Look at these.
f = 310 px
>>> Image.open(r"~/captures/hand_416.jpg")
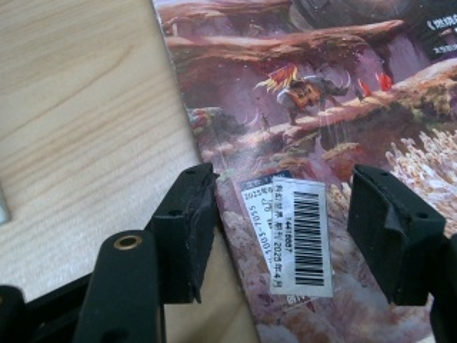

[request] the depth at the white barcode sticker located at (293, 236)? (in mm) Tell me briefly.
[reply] Around 93 mm.
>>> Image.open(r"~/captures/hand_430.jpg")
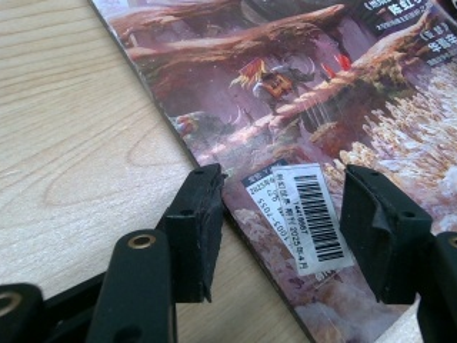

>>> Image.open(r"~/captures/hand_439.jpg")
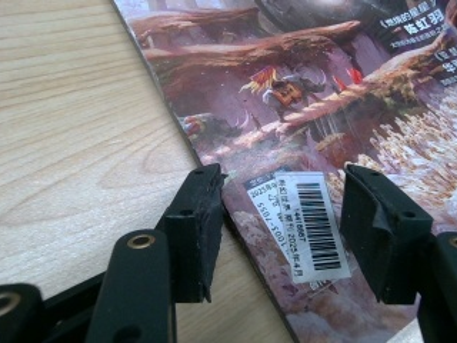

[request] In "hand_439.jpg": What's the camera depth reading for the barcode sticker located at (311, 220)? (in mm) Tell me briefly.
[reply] Somewhere near 97 mm.
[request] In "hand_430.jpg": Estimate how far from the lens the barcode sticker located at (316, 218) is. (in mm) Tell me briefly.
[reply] Maybe 98 mm.
